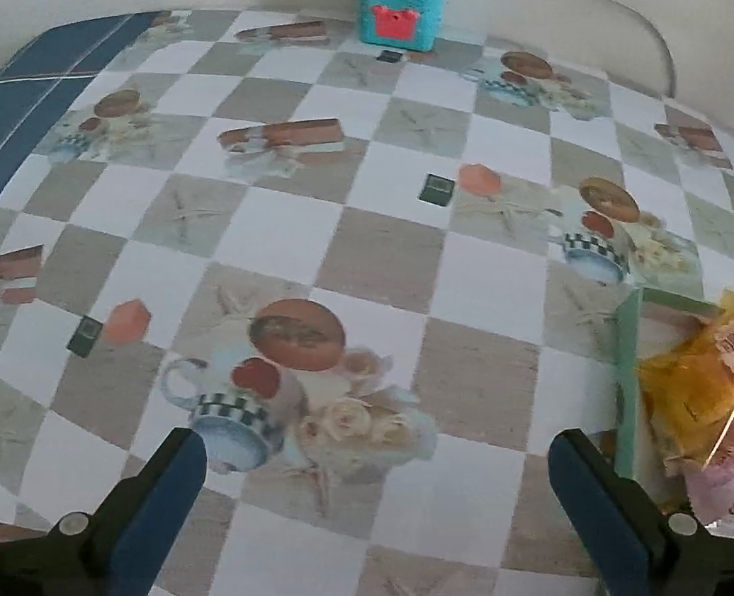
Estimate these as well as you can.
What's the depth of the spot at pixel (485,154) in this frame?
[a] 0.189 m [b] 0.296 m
[b] 0.296 m
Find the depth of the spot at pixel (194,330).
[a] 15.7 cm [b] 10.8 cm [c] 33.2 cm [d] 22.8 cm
[d] 22.8 cm
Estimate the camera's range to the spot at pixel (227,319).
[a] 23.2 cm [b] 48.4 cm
[a] 23.2 cm
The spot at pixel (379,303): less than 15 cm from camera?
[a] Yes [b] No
[b] No
